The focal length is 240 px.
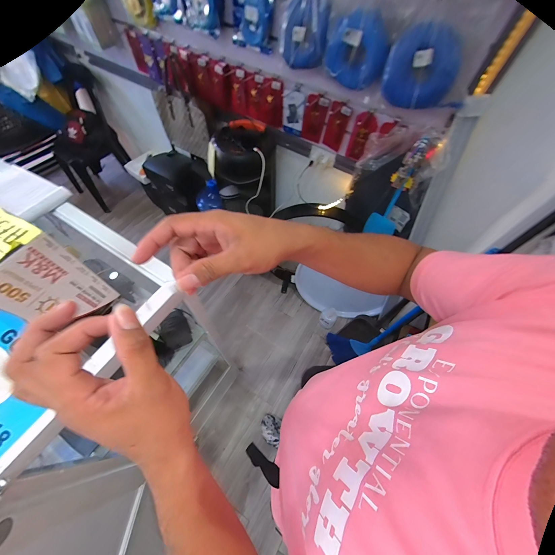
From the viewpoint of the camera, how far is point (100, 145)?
5.195ft

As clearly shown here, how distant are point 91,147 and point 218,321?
1.366m

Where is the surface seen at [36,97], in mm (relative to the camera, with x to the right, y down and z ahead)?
(-1386, -1032, 1392)

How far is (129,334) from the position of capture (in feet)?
0.582

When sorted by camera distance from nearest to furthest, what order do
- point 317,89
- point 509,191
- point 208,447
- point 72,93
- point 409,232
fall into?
point 509,191 → point 317,89 → point 409,232 → point 208,447 → point 72,93

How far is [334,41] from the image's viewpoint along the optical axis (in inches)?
25.73

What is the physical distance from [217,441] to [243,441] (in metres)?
0.130

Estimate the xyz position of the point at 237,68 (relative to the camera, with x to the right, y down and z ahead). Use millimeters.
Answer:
(-153, -795, 921)

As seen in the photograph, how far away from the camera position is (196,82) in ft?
3.267

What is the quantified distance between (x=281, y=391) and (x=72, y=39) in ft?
7.110

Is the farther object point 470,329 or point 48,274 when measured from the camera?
point 48,274

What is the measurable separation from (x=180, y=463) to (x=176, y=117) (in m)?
1.371

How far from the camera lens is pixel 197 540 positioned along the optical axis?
205mm

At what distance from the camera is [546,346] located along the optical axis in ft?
0.600

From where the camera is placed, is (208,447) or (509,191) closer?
(509,191)

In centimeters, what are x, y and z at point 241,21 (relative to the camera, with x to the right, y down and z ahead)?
(-11.5, -81.3, 77.0)

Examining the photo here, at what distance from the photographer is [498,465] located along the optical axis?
0.146 meters

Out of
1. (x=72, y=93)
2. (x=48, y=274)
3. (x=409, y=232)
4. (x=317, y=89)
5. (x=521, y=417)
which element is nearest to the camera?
(x=521, y=417)

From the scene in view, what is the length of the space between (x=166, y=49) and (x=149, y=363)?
1.347m

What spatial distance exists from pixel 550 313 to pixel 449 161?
75.0cm

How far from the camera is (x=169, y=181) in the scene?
4.736ft

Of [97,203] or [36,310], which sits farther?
[97,203]

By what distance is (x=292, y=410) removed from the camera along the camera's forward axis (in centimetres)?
41.7
